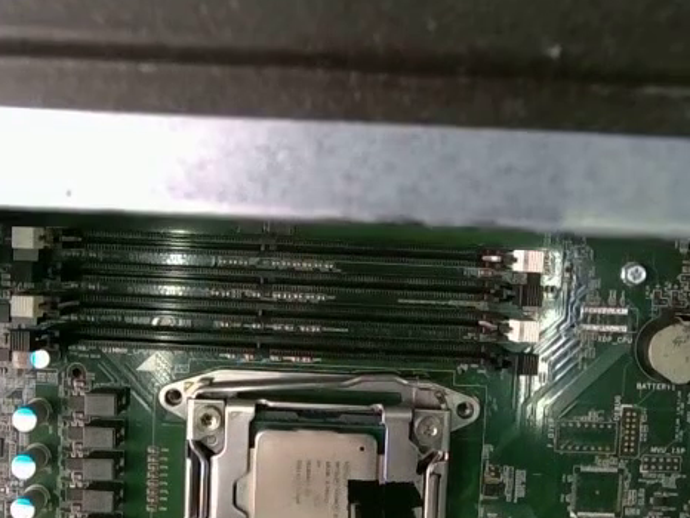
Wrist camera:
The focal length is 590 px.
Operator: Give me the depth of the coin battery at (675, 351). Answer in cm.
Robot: 18.5 cm.
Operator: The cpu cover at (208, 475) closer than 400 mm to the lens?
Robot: Yep.
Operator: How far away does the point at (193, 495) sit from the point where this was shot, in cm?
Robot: 18.5 cm.
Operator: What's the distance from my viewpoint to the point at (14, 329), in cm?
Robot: 17.2 cm.
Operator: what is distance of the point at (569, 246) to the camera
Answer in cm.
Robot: 19.0 cm.
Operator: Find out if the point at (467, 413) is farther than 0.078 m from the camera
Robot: Yep.
